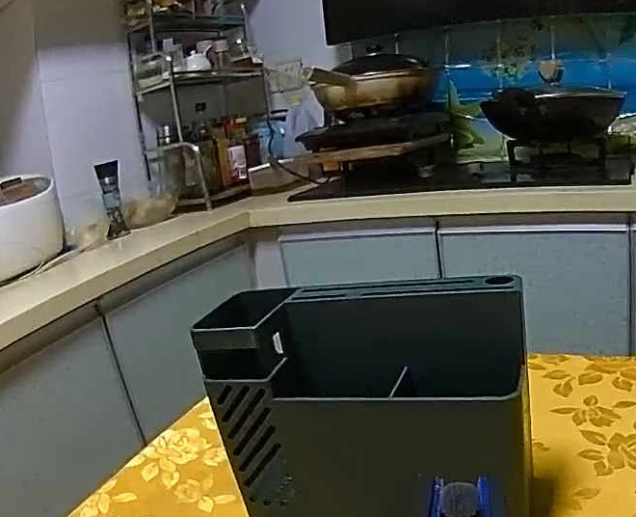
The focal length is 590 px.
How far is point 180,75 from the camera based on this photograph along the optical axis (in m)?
1.493

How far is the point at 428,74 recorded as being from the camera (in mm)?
1349

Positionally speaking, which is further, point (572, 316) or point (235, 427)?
point (572, 316)

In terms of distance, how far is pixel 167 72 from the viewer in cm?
147.5

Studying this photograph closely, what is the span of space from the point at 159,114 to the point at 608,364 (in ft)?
4.498

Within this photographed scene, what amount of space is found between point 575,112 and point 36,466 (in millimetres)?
1184

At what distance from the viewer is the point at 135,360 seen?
104.6cm

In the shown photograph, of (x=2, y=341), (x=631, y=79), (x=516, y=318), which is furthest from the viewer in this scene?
(x=631, y=79)

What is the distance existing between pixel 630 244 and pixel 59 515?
3.567 ft

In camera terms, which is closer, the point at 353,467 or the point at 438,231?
the point at 353,467

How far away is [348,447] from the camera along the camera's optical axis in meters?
0.362

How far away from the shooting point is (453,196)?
3.606ft

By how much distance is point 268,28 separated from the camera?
181.8cm

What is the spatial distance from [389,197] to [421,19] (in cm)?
58.8

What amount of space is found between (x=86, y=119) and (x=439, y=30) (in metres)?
0.966

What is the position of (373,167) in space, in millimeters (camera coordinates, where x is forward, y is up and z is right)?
(1483, 229, 133)

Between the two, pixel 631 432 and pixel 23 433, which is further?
pixel 23 433

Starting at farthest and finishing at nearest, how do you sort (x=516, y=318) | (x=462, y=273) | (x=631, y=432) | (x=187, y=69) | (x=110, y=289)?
(x=187, y=69) > (x=462, y=273) > (x=110, y=289) > (x=631, y=432) > (x=516, y=318)

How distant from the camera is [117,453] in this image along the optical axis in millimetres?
981

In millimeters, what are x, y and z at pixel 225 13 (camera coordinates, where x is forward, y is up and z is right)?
(1697, 742, -312)

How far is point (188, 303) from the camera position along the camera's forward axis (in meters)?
1.180

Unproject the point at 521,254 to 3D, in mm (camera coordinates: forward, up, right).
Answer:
(1052, 13, 373)

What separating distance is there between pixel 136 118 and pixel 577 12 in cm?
115.5
